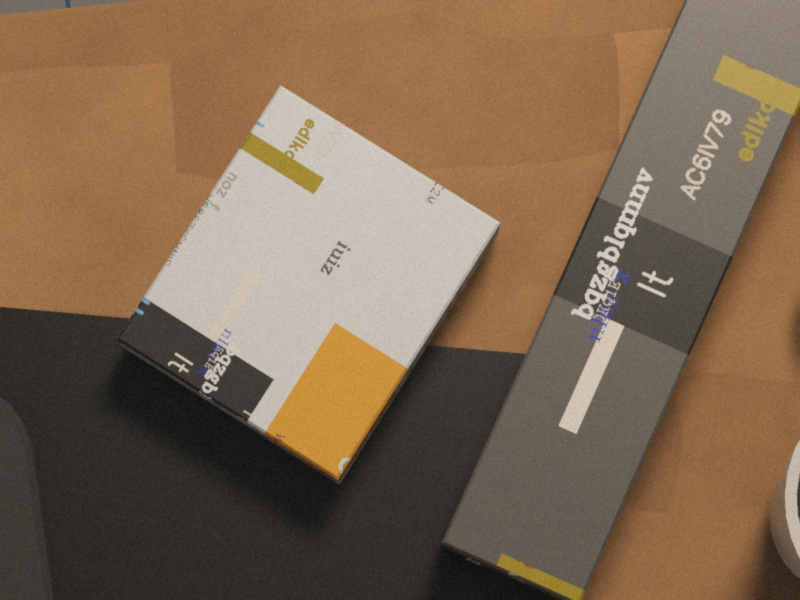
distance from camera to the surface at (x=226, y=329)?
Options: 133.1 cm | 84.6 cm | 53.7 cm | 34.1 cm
84.6 cm
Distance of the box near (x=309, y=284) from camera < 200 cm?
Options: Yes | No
Yes
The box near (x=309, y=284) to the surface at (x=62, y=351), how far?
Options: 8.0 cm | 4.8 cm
8.0 cm
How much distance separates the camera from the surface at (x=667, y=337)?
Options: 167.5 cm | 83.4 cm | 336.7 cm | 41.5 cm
83.4 cm
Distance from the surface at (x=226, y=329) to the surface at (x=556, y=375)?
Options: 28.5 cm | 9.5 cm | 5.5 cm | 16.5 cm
9.5 cm
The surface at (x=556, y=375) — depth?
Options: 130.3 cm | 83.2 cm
83.2 cm
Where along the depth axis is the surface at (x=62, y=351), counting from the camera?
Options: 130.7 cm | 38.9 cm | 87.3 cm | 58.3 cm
87.3 cm
